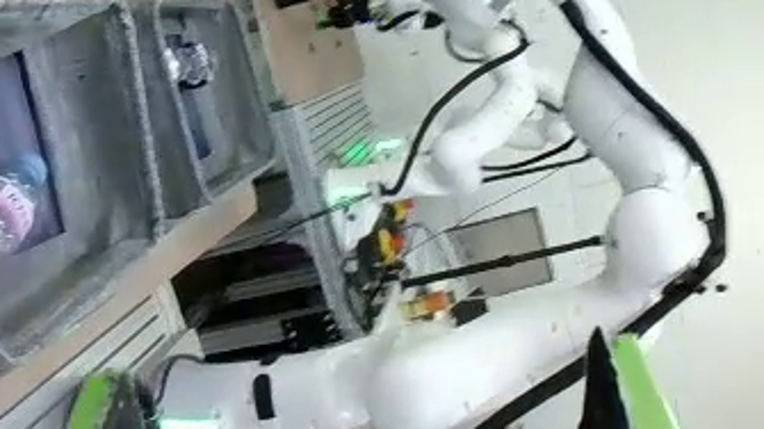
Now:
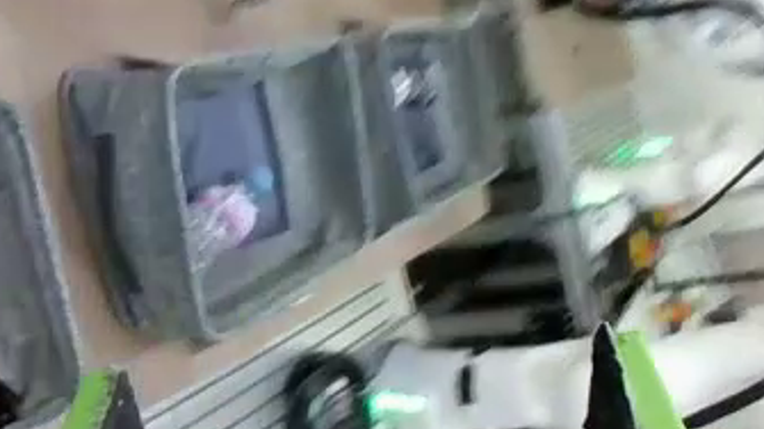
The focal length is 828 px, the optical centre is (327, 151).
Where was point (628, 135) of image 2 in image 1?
[362, 134]
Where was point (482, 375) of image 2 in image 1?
[278, 384]
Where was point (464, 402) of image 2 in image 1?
[262, 416]
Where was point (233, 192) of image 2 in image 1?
[5, 184]
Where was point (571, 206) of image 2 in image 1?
[323, 204]
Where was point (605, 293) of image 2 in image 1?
[360, 293]
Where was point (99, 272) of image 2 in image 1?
out of view
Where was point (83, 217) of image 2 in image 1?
out of view
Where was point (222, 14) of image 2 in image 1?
out of view
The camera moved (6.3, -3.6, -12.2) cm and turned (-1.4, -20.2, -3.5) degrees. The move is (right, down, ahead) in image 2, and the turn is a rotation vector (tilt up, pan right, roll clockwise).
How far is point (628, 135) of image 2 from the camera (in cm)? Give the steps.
Match in image 1: (362, 134)
Lens distortion: too large to triangulate
Depth: about 278.1 cm
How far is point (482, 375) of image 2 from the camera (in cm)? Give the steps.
Match in image 1: (278, 384)
Lens distortion: too large to triangulate
Depth: about 107.8 cm
